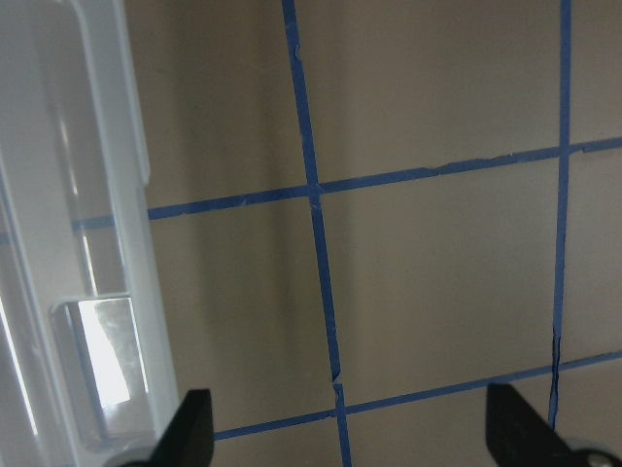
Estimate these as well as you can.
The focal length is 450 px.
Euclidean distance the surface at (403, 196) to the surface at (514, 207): 4 inches
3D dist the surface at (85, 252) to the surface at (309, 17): 11 inches
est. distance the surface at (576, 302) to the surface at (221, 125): 16 inches
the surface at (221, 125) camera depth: 15 inches
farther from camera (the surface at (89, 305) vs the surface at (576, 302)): The surface at (576, 302)
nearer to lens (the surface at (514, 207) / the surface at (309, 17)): The surface at (309, 17)
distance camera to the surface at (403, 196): 16 inches
